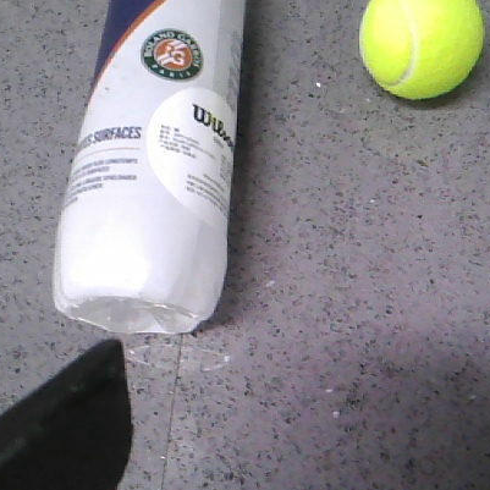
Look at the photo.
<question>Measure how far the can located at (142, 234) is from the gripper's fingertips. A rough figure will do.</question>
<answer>15 cm away.</answer>
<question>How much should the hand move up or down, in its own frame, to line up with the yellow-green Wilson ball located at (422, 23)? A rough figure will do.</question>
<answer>Move the gripper 5 cm up.</answer>
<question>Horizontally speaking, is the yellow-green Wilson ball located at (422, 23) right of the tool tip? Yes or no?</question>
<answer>yes</answer>
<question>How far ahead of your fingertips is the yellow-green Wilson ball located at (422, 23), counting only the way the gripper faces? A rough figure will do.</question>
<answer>Close to 22 cm.</answer>
